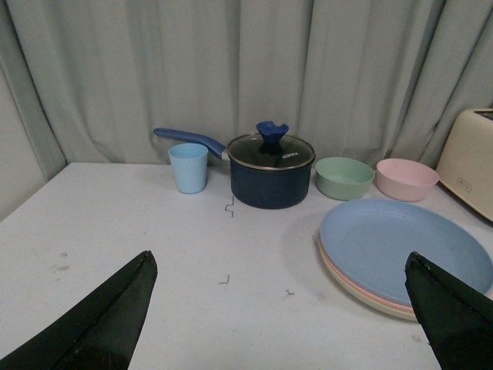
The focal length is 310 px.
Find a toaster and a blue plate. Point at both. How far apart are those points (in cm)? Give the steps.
Toaster: at (464, 169), depth ≈ 59.8 cm
Blue plate: at (368, 235), depth ≈ 50.5 cm
Gap across the image ≈ 25.5 cm
Depth gap = 59.8 - 50.5 = 9.3 cm
Total distance = √(gap across the image² + depth gap²) = √(25.5² + 9.3²) = 27.1 cm
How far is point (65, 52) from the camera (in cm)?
57.3
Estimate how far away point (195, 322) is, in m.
0.369
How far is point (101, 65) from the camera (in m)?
0.584
